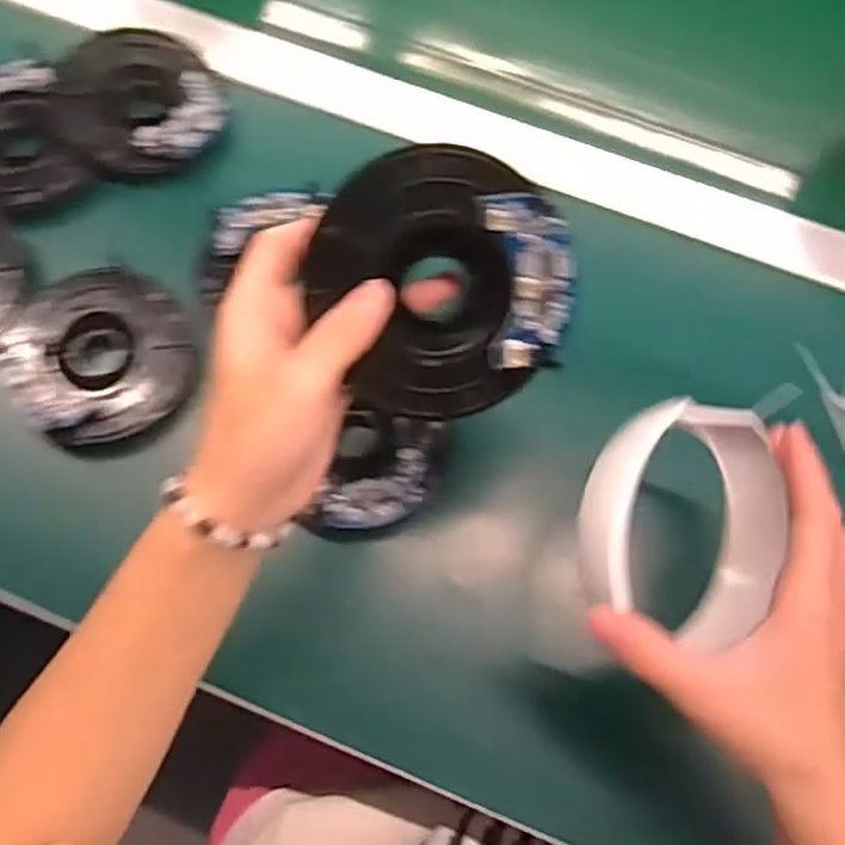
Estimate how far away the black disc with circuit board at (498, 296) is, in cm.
29.4
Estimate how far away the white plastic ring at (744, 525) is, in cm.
33.7
